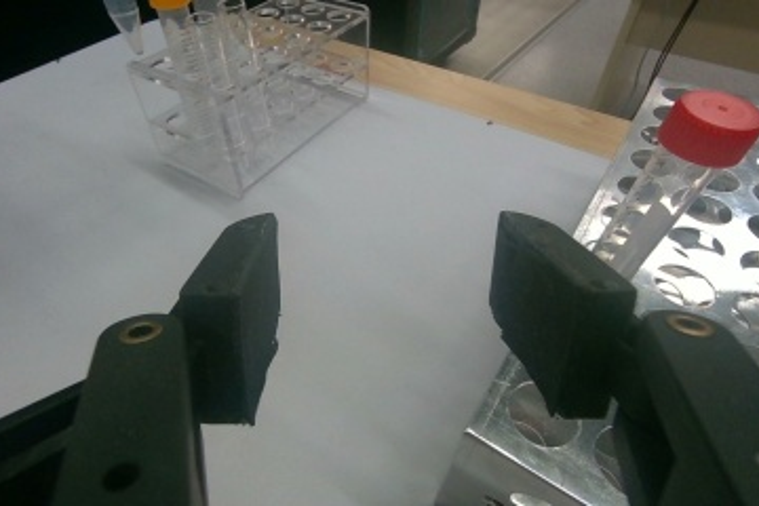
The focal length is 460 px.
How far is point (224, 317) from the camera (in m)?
0.074
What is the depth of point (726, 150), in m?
0.115
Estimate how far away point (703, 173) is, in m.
0.122
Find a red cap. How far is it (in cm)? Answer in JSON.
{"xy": [713, 127], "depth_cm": 11.3}
